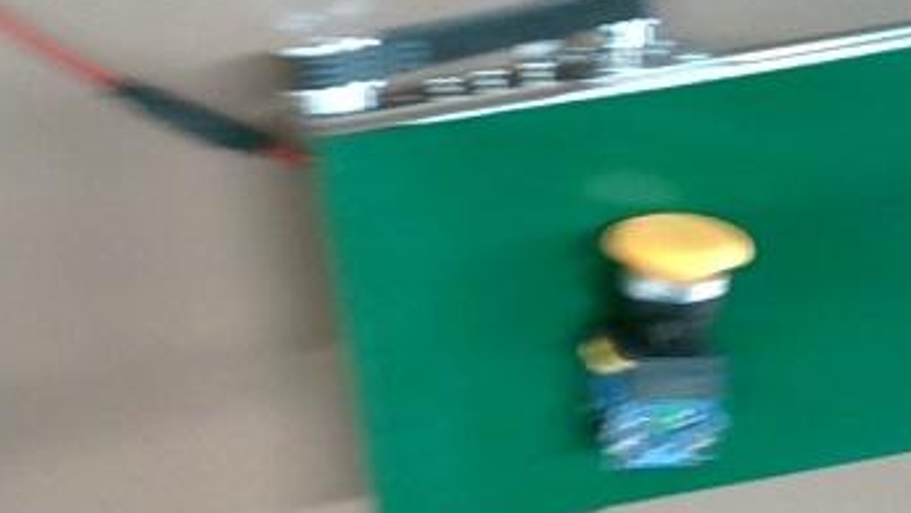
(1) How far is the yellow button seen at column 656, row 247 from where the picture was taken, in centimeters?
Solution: 32.1 centimeters
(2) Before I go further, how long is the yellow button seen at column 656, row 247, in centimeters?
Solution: 4.8 centimeters
